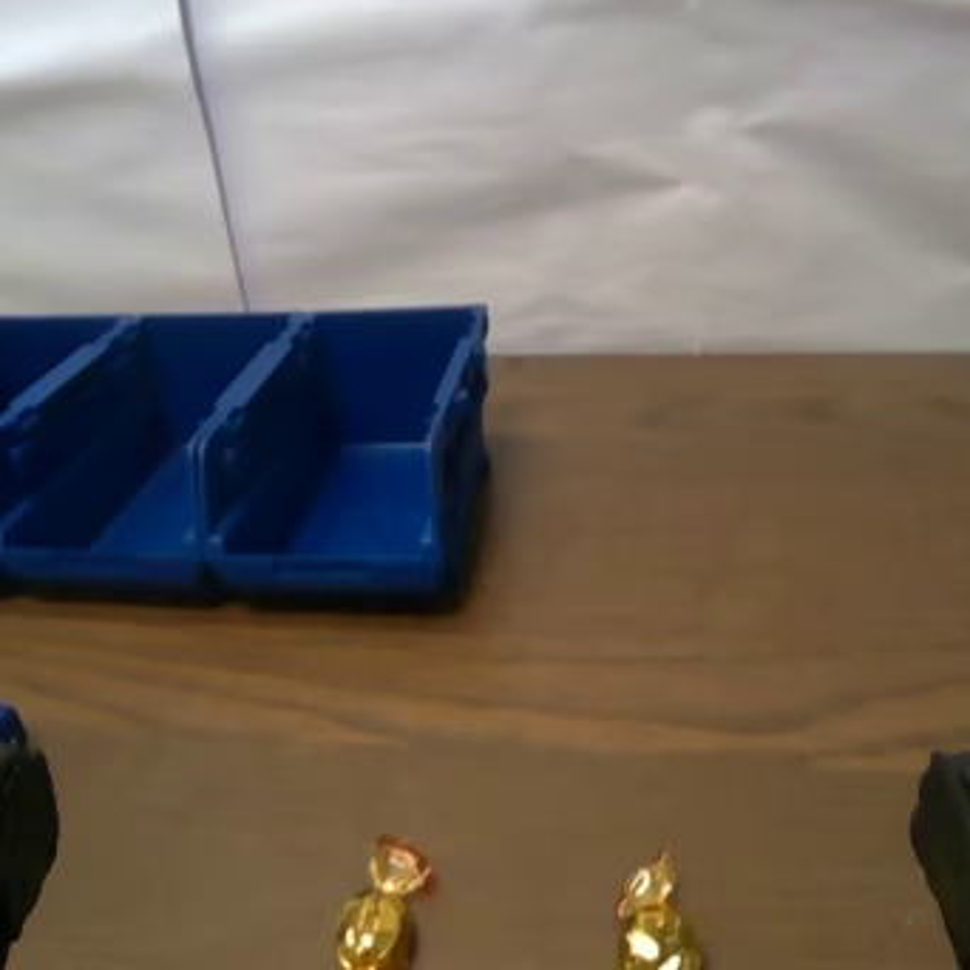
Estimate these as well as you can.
<question>To point the jaws dead-on at the gold candies at column 387, row 909, how much should they move horizontally and vertically in the gripper frame?</question>
<answer>Slide 1.3in to the left and 6.3in down.</answer>
<question>Along the gripper's pointing direction, how far is the fingertip plane from the gold candies at column 387, row 909?</question>
<answer>I'd say 3.9in.</answer>
